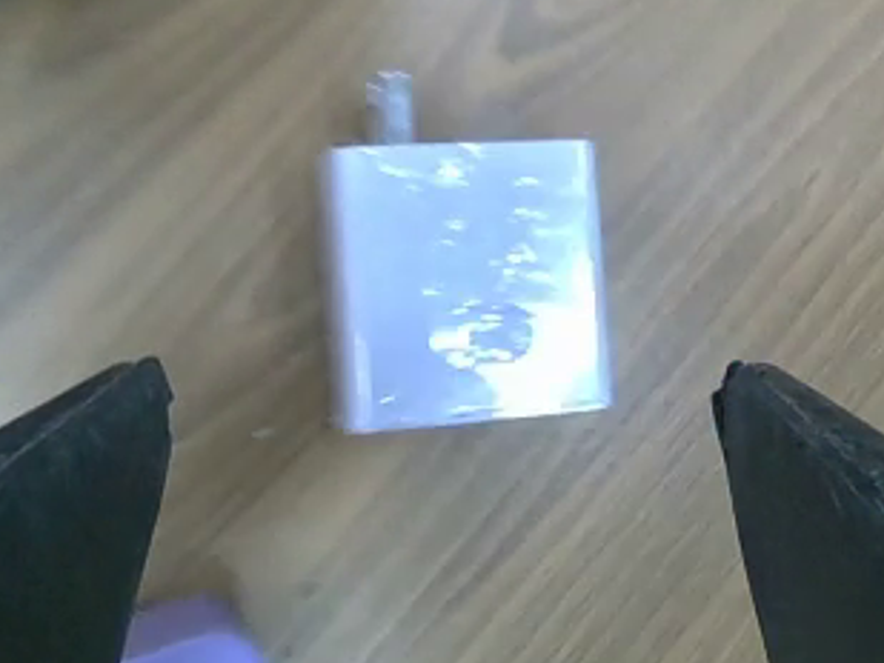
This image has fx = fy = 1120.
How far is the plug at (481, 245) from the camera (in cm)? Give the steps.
True size ≈ 5.5 cm
Edge pixels: (323, 256), (600, 237)
Apparent size = √((600 − 323)² + (256 − 237)²) = 278 px
Distance = focal length × true size / apparent size = 1120 × 5.5 / 278 = 22.2 cm
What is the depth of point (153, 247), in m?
0.231
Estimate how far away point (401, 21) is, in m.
0.247
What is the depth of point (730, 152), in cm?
26.7
